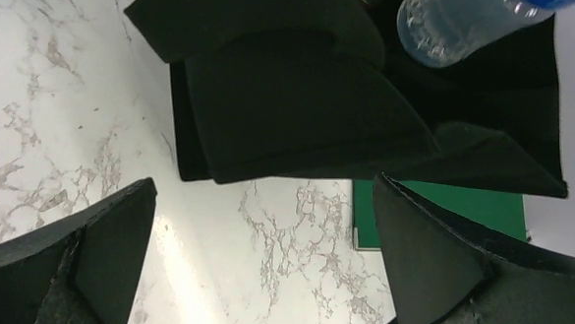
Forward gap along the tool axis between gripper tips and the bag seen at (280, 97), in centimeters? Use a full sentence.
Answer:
In the gripper's forward direction, the gap from the tips to the bag seen at (280, 97) measures 10.0 centimeters.
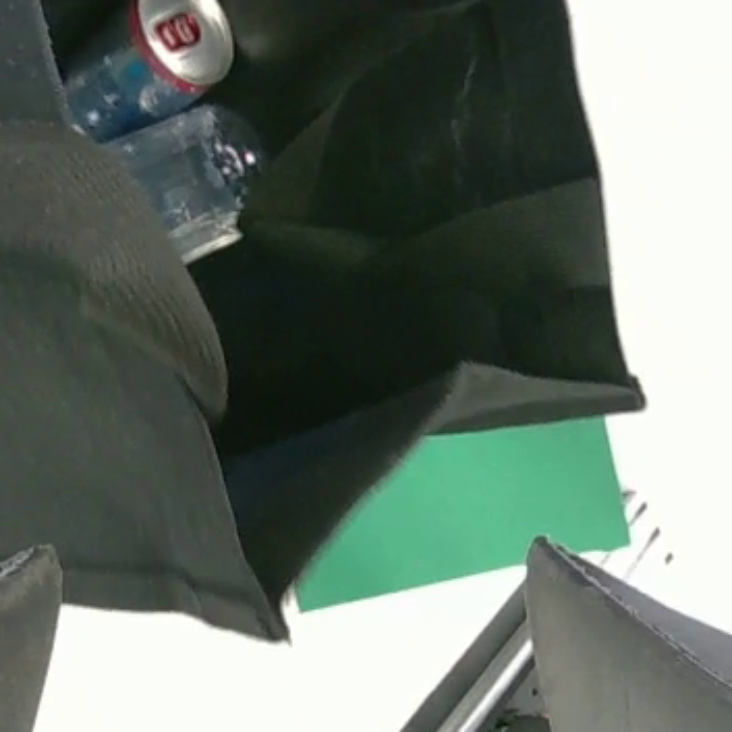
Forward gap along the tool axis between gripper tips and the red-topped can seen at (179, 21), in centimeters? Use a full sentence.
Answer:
In the gripper's forward direction, the gap from the tips to the red-topped can seen at (179, 21) measures 31.0 centimeters.
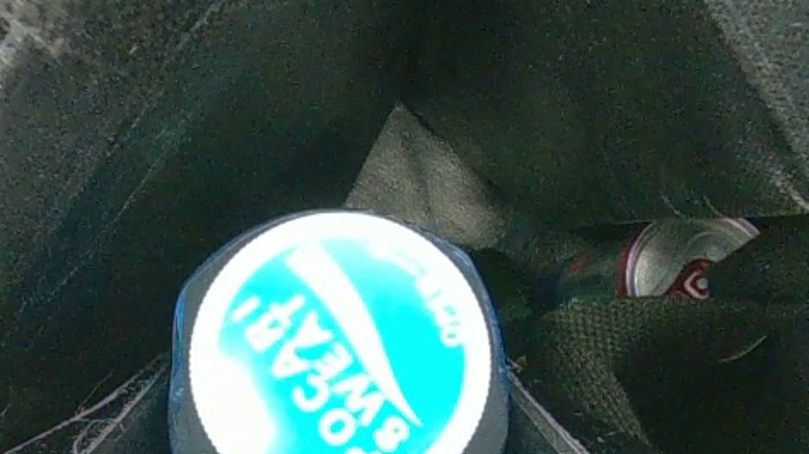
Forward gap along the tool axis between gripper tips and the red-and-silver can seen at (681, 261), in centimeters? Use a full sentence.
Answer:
In the gripper's forward direction, the gap from the tips to the red-and-silver can seen at (681, 261) measures 6.0 centimeters.
